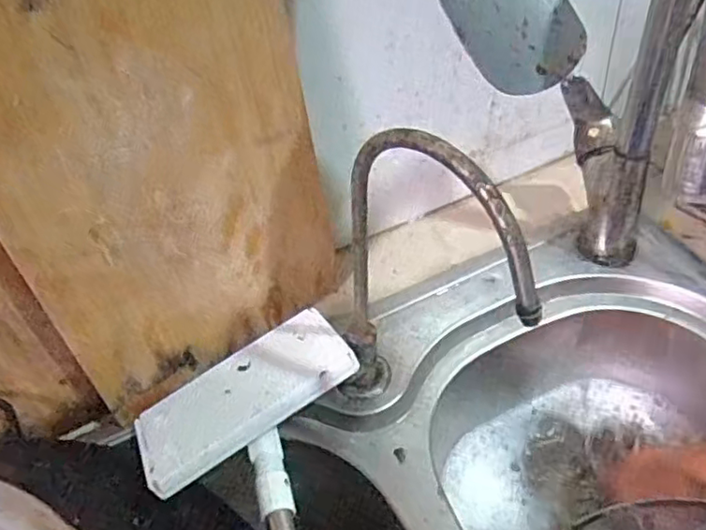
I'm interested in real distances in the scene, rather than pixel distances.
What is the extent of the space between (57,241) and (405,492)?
0.286 m

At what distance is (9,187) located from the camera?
1.147 ft

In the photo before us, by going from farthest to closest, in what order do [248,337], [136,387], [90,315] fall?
[248,337] > [136,387] > [90,315]

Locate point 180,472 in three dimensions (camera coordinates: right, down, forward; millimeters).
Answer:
(-113, 136, 412)

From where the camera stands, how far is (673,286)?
52.7 cm

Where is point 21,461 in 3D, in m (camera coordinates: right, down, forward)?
(-0.238, 0.141, 0.450)

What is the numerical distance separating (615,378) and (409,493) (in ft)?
0.866

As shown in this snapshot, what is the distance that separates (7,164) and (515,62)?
0.276 m

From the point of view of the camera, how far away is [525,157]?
652 millimetres

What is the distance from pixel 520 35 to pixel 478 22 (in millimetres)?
29

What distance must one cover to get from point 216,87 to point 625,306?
0.377m

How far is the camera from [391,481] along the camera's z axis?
1.479 ft

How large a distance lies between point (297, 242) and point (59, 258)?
0.185 metres

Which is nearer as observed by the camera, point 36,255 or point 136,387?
point 36,255

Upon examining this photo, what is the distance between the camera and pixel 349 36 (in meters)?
0.472

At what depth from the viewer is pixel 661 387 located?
0.569 meters

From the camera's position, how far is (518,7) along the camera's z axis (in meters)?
0.335

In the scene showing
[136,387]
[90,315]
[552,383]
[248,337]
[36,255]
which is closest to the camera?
[36,255]

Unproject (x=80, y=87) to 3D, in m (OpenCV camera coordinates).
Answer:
(-0.151, -0.098, 0.348)

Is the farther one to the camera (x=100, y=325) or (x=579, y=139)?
(x=579, y=139)

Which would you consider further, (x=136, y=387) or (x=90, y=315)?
(x=136, y=387)

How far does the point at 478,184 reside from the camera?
0.271 m

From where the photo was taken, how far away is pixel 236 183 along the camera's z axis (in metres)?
0.443
